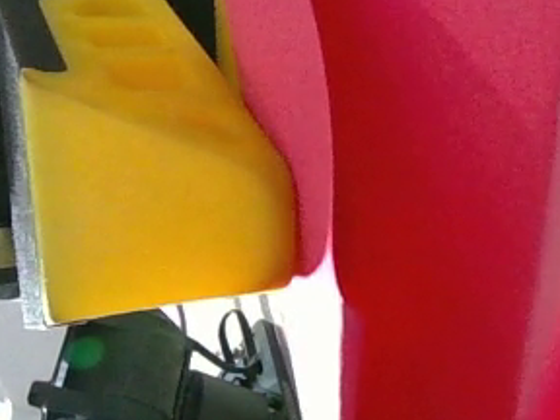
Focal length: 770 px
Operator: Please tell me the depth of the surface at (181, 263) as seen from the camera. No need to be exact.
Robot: 9 cm
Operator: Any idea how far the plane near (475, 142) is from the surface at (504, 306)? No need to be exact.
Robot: 2 cm
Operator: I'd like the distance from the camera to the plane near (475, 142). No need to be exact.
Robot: 8 cm
